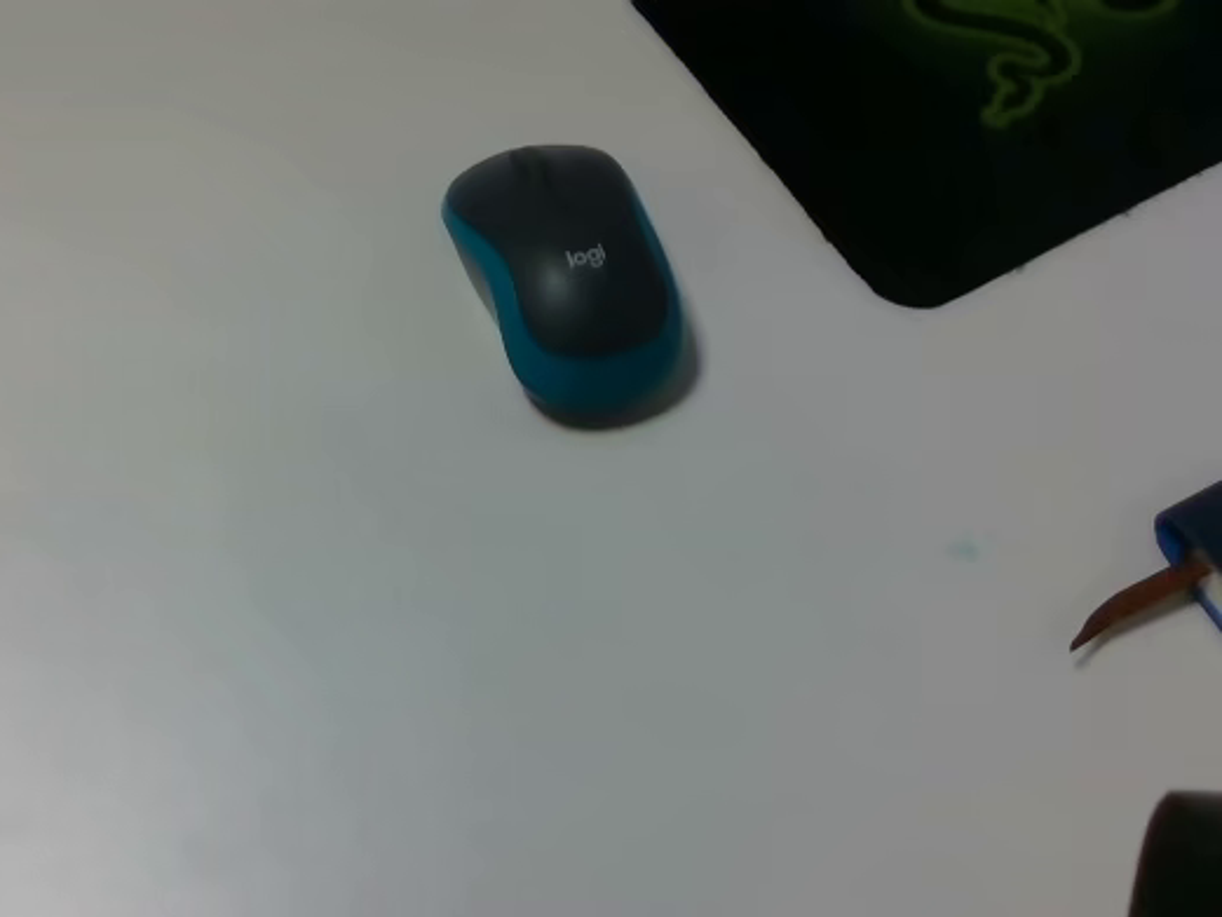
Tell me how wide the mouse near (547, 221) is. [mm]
52 mm
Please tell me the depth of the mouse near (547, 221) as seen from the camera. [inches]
16.5 in
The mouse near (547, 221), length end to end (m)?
0.092 m
